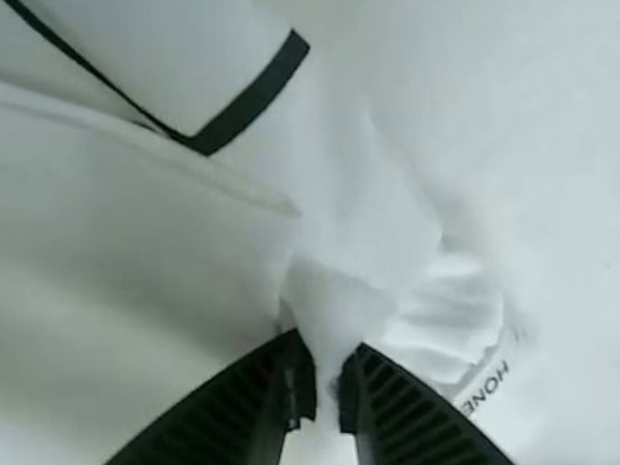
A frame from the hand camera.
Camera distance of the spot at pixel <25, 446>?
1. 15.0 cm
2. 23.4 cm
1

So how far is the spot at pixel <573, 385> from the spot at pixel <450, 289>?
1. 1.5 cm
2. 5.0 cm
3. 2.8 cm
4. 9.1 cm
2

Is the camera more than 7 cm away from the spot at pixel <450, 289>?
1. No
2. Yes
2

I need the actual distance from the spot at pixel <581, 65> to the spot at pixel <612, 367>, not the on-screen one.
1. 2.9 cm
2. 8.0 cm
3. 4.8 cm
2

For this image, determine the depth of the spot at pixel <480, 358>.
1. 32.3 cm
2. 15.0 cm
2

